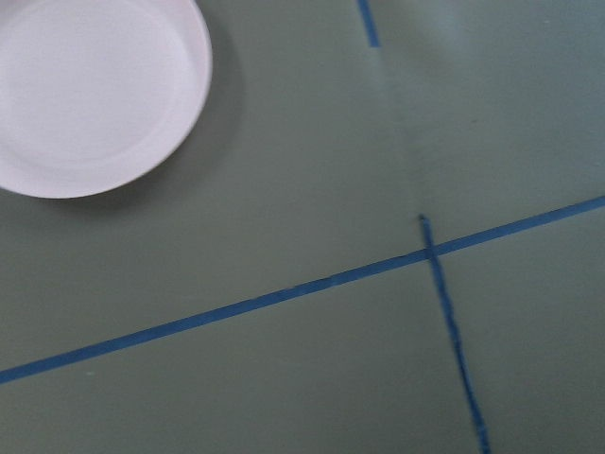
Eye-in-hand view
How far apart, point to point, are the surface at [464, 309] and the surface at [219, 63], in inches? 12.3 inches or so.
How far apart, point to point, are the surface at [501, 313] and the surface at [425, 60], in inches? 9.7 inches or so.
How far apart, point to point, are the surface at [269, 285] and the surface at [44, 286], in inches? 7.1 inches or so.
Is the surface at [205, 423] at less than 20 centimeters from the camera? no
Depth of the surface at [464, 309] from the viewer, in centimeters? It's about 38.9 centimeters away.
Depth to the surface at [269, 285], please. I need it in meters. I'd say 0.376 meters.
